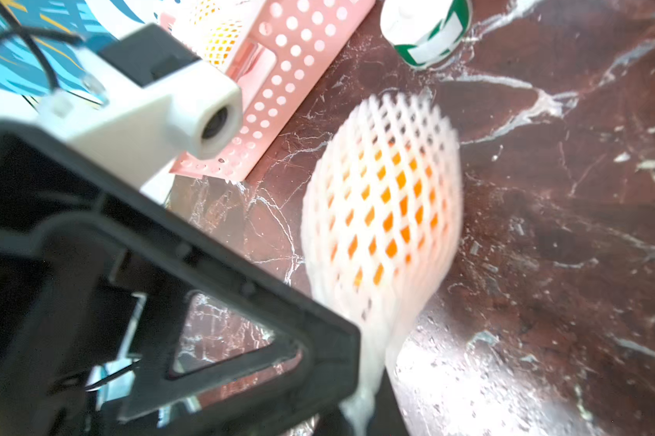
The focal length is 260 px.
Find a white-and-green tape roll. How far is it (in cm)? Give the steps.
Pixel: (428, 19)
Endpoints: (380, 22), (470, 22)
Span in the image = 470 − 380 = 90 px
Physical span ≈ 5.8 cm
Distance = focal length × physical span ÷ span in the image = 260 × 5.8 ÷ 90 = 16.8 cm
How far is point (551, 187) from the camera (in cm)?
12.9
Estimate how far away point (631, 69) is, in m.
0.117
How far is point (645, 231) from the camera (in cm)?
10.7
